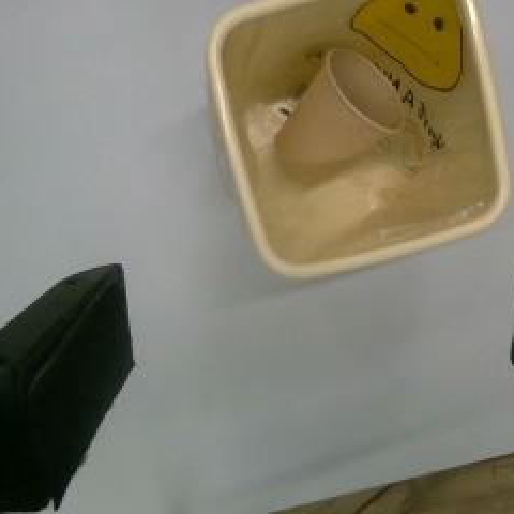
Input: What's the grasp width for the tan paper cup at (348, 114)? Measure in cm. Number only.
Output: 6
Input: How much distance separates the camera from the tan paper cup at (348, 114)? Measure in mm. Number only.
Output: 304
